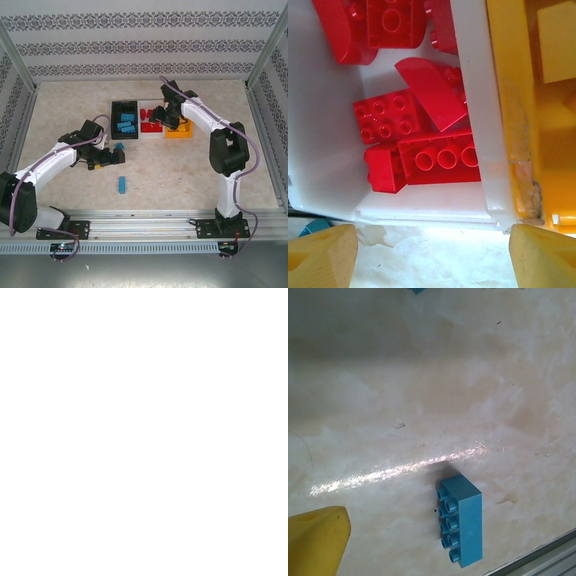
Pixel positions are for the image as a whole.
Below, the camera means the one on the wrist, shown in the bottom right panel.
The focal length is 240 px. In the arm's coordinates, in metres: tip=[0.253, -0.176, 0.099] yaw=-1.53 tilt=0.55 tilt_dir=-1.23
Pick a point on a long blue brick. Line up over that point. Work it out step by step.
Long blue brick: at (460, 524)
Spot straight below the gripper: (404, 451)
Error right in the image: about 0.028 m
Error up in the image: about -0.050 m
Image right, in the arm's axes = (cos(yaw), sin(yaw)) = (cos(-1.53), sin(-1.53)) = (0.041, -0.999)
Image up, in the arm's axes = (-sin(yaw), cos(yaw)) = (0.999, 0.041)
Move = error right * image right + error up * image up = 0.028 * (0.041, -0.999) + (-0.050) * (0.999, 0.041) = (-0.049, -0.030) m
New position = tip + move = (0.253, -0.176) + (-0.049, -0.030) = (0.204, -0.206) m
Length of the move = sqrt((-0.049)^2 + (-0.030)^2) = 0.057 m
Lined up before moving (within 0.02 m)? 0.057 >= 0.02, so no
